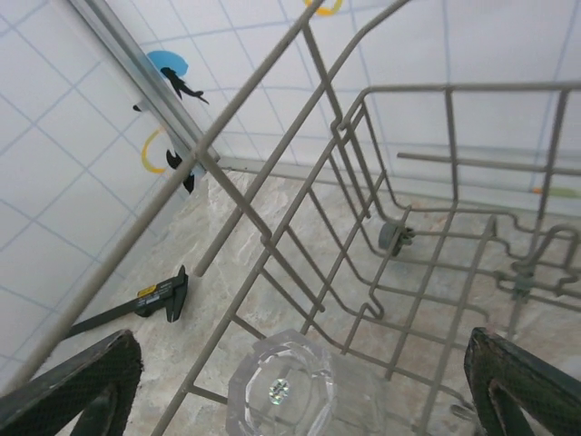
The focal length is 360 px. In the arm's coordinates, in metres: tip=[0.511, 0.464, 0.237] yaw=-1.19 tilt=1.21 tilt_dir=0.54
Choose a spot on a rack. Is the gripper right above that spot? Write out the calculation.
Rack: at (265, 240)
Going straight down, the gripper lands: below the picture
Error right in the picture ≈ -0.038 m
Error up in the picture ≈ 0.080 m
Picture right, in the arm's axes = (cos(yaw), sin(yaw)) = (cos(-1.19), sin(-1.19)) = (0.372, -0.928)
Picture up, in the arm's axes = (-sin(yaw), cos(yaw)) = (0.928, 0.372)
Move = error right · picture right + error up · picture up = -0.038 · (0.372, -0.928) + 0.080 · (0.928, 0.372) = (0.060, 0.065) m
New position = tip + move = (0.511, 0.464) + (0.060, 0.065) = (0.571, 0.529) m
Distance to move = √(0.060² + 0.065²) = 0.088 m
Lined up (within 0.02 m)? 0.088 ≥ 0.02, so no
